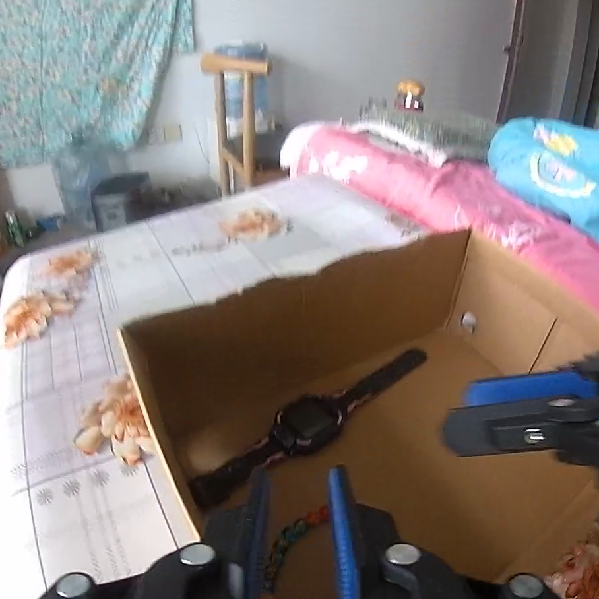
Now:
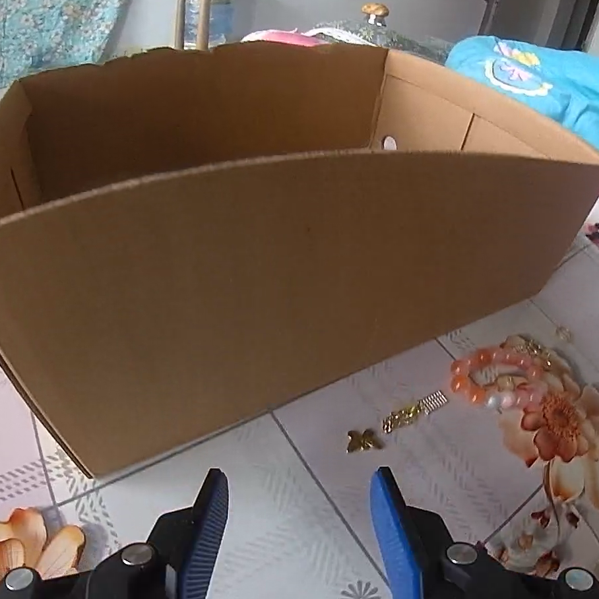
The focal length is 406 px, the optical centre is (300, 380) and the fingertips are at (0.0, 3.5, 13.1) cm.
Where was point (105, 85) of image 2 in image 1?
[221, 321]
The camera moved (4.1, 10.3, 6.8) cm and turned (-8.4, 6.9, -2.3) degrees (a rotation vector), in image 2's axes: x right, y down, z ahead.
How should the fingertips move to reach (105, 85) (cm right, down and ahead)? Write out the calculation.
Match in image 1: (221, 321)
Lens distortion: too large to triangulate
Depth ≈ 18.7 cm
Right of the camera ≈ -12.5 cm
Down from the camera ≈ -19.0 cm
From the fingertips = (right, down, depth) − fingertips = (-12.5, -19.0, 18.7) − (0.0, 3.5, 13.1) = (-12.5, -22.5, 5.6) cm
Between the fingers? no
